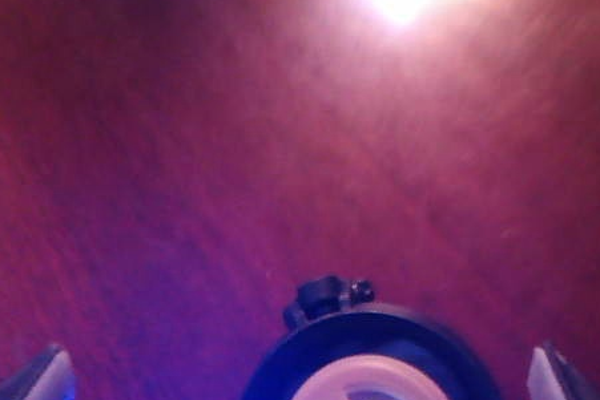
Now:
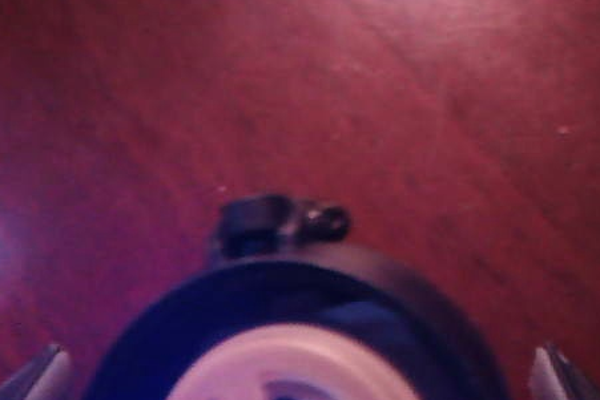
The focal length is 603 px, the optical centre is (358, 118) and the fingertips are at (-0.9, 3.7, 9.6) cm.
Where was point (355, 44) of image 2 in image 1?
[362, 171]
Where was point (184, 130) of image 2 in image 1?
[240, 232]
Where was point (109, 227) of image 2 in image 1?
[186, 303]
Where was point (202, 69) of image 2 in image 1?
[254, 188]
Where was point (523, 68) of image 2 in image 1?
[477, 190]
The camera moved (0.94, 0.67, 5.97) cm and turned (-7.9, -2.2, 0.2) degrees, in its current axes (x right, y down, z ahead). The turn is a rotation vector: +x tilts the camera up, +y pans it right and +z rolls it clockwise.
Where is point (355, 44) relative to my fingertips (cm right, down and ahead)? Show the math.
Match in image 1: (362, 171)
Lens distortion: small
Corrected for the turn = (362, 171) rotated by (7.9, 2.2, -0.2) degrees = (385, 88)
Parallax in y = 88 - 44 = 44 px
Pixels from centre = 88 - 118 = -30 px
Depth = (focal length × move down - pixels from centre × move ahead) / parallax = (603 × 0.67 - (-30) × 5.97) / 44 = (404.01 - (-179.1)) / 44 = 583.11 / 44 = 13.3 cm
Right of the camera = (x - centre x) × depth / focal length = (355 - 358) × 13.3 / 603 = -0.1 cm
Down from the camera = (y - centre y) × depth / focal length = (44 - 118) × 13.3 / 603 = -1.6 cm
From the fingertips = (right, down, depth) - fingertips = (-0.1, -1.6, 13.3) - (-0.9, 3.7, 9.6) = (0.8, -5.3, 3.7) cm
Is that point where the fingertips would close? no
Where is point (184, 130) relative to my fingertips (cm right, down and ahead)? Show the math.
Match in image 1: (240, 232)
Lens distortion: small
Corrected for the turn = (240, 232) rotated by (7.9, 2.2, -0.2) degrees = (266, 147)
Parallax in x = 266 - 184 = 82 px
Pixels from centre = 266 - 358 = -92 px
Depth = (focal length × move right - pixels from centre × move ahead) / parallax = (603 × 0.94 - (-92) × 5.97) / 82 = (566.82 - (-549.24)) / 82 = 1116.06 / 82 = 13.6 cm
Right of the camera = (x - centre x) × depth / focal length = (184 - 358) × 13.6 / 603 = -3.9 cm
Down from the camera = (y - centre y) × depth / focal length = (130 - 118) × 13.6 / 603 = 0.3 cm
From the fingertips = (right, down, depth) - fingertips = (-3.9, 0.3, 13.6) - (-0.9, 3.7, 9.6) = (-3.0, -3.4, 4.0) cm
Is that point where the fingertips would close? no
